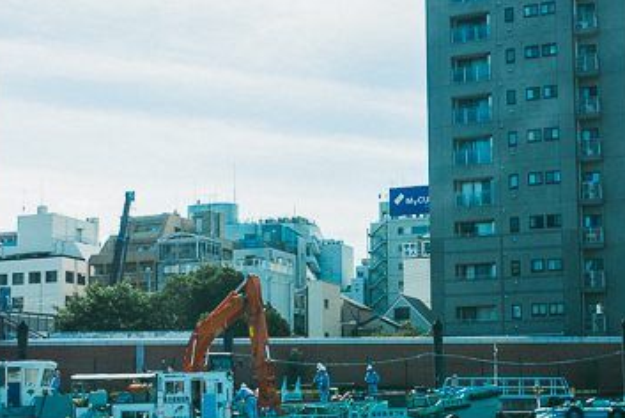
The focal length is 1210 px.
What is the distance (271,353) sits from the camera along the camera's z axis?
74.5 m

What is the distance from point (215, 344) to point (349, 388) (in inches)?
440

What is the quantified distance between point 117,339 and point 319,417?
25.5 meters

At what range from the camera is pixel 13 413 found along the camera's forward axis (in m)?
58.4

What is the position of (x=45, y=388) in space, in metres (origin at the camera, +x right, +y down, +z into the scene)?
(-13.18, 8.88, 60.89)

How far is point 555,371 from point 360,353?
1161 cm

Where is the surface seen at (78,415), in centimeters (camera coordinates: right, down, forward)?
(-1012, 895, 5343)

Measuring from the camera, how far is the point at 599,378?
69.9 metres

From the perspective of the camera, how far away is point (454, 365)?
7145 cm

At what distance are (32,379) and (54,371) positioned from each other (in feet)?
6.69

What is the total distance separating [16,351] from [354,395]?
2192 centimetres

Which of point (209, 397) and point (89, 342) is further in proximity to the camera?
point (89, 342)

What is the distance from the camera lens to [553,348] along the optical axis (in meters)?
71.1

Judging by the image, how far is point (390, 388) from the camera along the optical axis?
71.7 meters

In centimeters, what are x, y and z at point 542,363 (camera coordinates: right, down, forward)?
(1352, 910, 7060)

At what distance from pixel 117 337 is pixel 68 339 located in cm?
324

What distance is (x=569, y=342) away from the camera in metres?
71.0

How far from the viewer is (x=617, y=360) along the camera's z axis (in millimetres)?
69679

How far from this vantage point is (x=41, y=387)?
60.8 m
